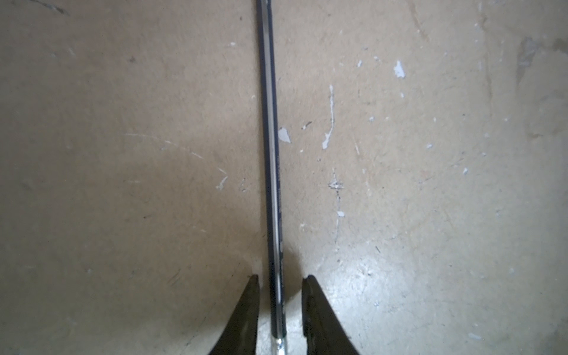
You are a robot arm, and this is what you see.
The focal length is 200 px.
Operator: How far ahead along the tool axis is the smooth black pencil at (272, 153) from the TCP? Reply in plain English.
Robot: The fingertips would draw level with the smooth black pencil at (272, 153) after a forward move of 29 mm.
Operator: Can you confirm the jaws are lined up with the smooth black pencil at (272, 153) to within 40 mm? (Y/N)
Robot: N.
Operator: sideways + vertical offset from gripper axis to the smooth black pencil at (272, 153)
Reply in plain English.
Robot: The sideways and vertical offset from the gripper's axis to the smooth black pencil at (272, 153) is 5 mm left and 53 mm up.
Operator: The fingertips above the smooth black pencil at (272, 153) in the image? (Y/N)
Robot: N.
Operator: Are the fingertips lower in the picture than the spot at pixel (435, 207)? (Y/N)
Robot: Y.
